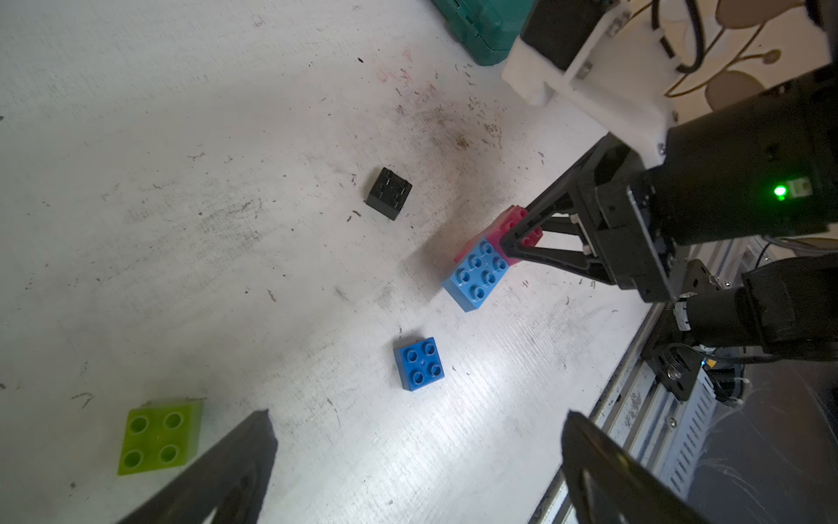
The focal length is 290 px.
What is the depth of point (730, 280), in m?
0.44
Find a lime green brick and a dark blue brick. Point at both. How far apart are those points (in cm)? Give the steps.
Lime green brick: at (158, 435), depth ≈ 16.7 cm
Dark blue brick: at (419, 363), depth ≈ 23.4 cm
Difference across the image ≈ 15.2 cm
Depth difference = 23.4 − 16.7 = 6.7 cm
Straight-line distance = √(difference across the image² + depth difference²) = √(15.2² + 6.7²) = 16.6 cm
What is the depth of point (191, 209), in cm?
22.2
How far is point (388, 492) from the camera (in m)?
0.22
